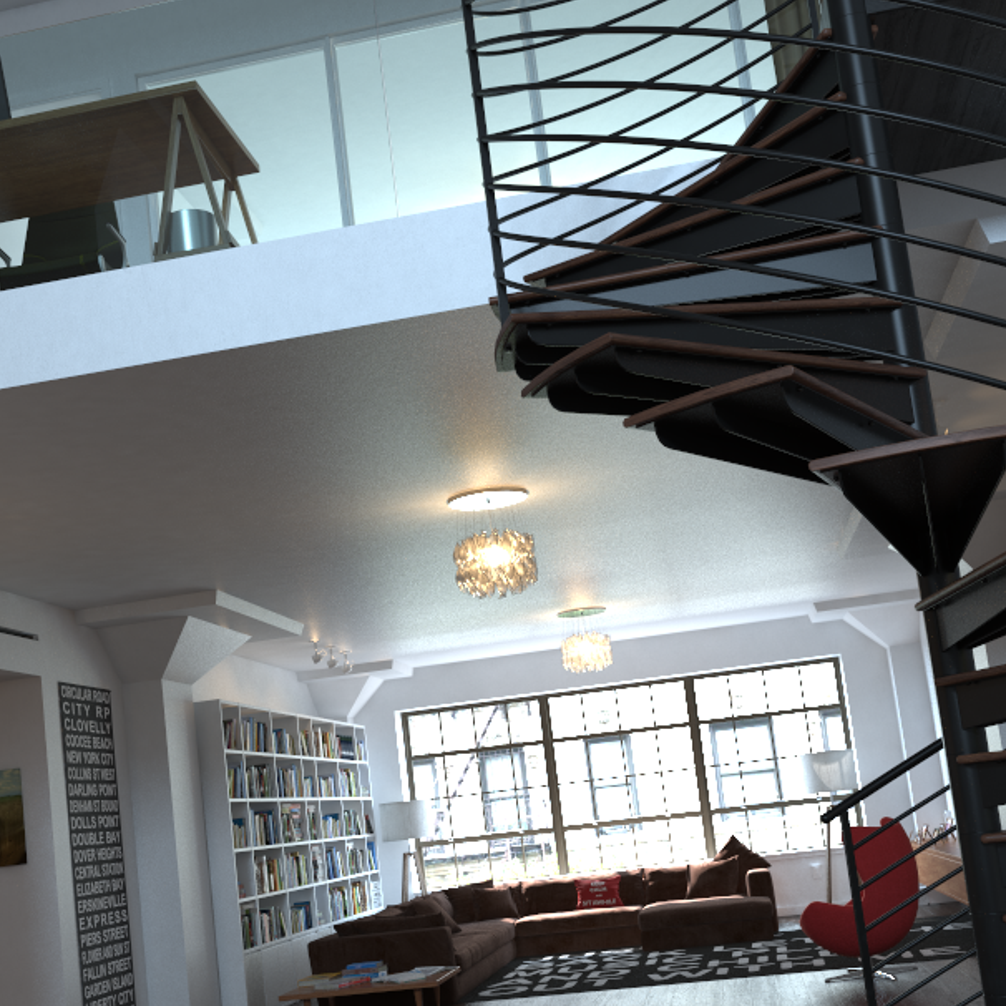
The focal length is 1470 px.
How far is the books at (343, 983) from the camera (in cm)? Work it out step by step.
Endpoints: (313, 987), (373, 980)
Actual span ≈ 41.5 cm
Apparent span = √((373 - 313)² + (987 - 980)²) = 60 px
Distance from the camera = focal length × actual span / apparent span = 1470 × 41.5 / 60 = 1016.8 cm
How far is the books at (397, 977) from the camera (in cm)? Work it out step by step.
Endpoints: (376, 980), (424, 974)
Actual span ≈ 33.4 cm
Apparent span = √((424 - 376)² + (980 - 974)²) = 48 px
Distance from the camera = focal length × actual span / apparent span = 1470 × 33.4 / 48 = 1022.9 cm
